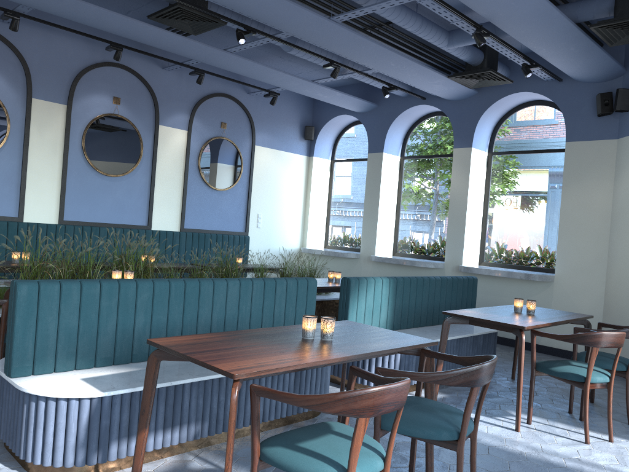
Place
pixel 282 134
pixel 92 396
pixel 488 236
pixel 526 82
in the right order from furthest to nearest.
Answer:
pixel 282 134 → pixel 488 236 → pixel 526 82 → pixel 92 396

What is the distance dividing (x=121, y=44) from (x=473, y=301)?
5338 millimetres

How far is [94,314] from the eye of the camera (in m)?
3.08

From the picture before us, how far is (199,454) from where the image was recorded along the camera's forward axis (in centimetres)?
312

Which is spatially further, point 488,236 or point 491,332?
point 488,236

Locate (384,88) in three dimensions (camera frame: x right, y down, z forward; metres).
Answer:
(0.99, -2.07, 7.68)

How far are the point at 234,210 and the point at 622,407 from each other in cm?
612

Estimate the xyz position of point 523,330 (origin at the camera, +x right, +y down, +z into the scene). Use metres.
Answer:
(1.64, 0.74, 4.27)

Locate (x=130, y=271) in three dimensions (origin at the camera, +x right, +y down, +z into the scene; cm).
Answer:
(-151, 30, 448)

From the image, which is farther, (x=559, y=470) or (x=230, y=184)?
(x=230, y=184)

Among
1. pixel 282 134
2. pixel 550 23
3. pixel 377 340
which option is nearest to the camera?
pixel 377 340

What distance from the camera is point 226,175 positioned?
8.80 meters

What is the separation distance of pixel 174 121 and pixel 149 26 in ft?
6.95

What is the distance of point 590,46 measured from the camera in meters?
5.59

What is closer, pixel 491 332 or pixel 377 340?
pixel 377 340

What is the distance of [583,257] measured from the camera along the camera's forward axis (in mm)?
6631

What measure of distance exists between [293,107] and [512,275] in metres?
4.91

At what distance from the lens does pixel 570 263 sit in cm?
673

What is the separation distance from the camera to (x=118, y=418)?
2.78 metres

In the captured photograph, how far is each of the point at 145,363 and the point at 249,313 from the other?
837mm

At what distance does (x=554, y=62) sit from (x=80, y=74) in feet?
19.1

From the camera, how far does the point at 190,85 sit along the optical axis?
8.24 meters

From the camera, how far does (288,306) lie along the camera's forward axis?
4125 mm
